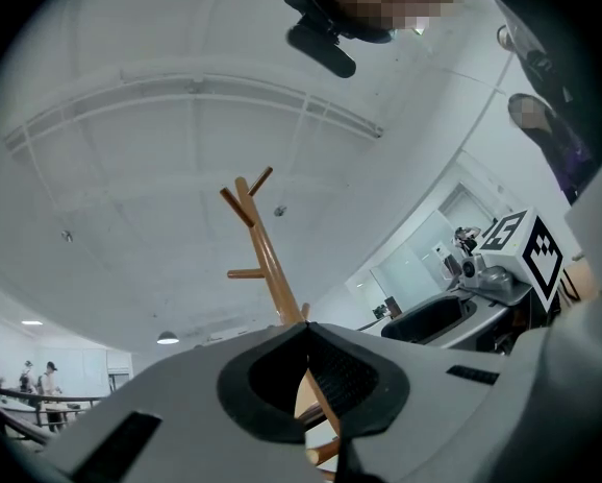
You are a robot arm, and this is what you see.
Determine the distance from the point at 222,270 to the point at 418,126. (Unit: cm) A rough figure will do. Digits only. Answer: 488
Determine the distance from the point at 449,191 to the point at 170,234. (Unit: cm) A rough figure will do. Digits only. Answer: 615
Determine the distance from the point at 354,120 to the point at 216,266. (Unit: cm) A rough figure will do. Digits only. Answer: 396
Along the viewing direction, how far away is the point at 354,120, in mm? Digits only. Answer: 1965
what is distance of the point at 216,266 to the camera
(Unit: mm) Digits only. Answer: 3425
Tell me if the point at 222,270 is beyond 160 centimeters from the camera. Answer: Yes.
